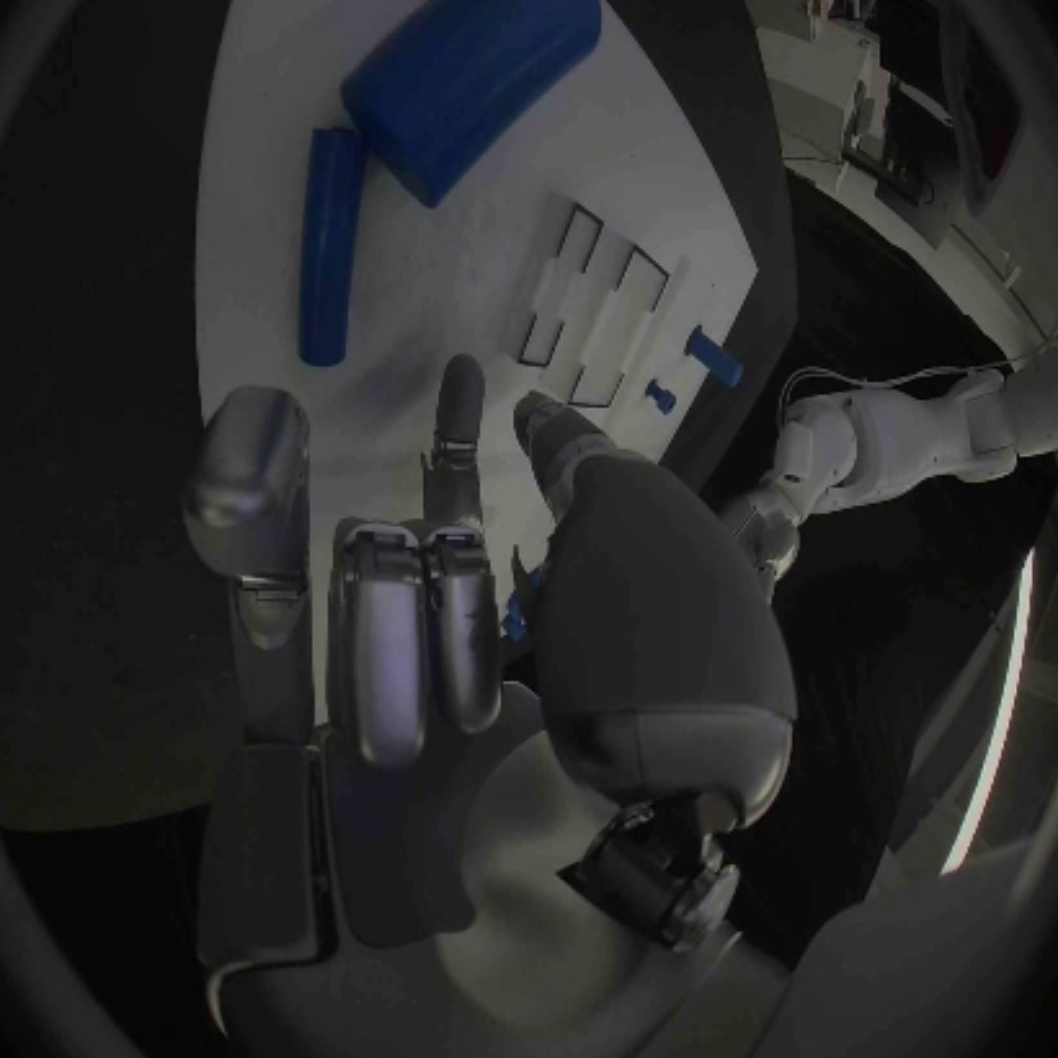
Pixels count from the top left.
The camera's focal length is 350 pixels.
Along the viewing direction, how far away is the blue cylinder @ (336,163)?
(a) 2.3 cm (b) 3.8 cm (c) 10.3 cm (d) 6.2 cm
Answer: (d)
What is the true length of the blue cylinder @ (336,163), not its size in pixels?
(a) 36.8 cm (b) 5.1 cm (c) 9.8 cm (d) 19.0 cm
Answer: (b)
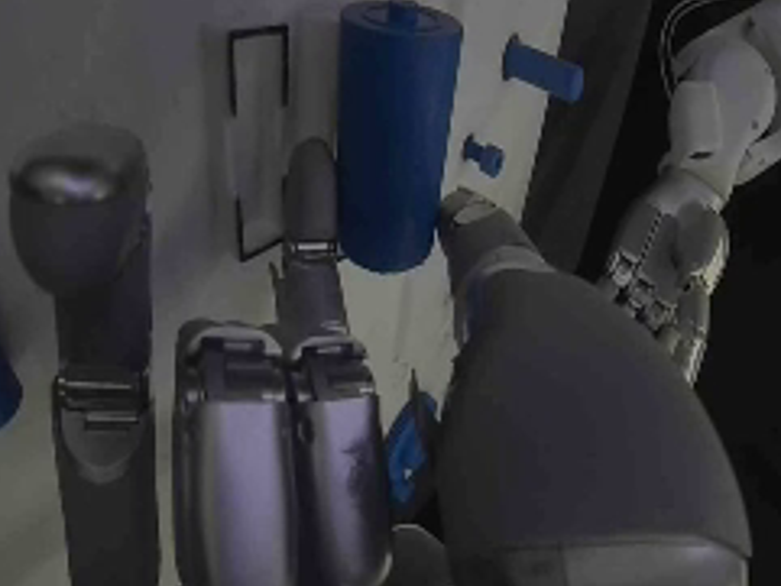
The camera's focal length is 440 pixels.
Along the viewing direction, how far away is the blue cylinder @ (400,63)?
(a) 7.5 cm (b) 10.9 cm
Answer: (b)
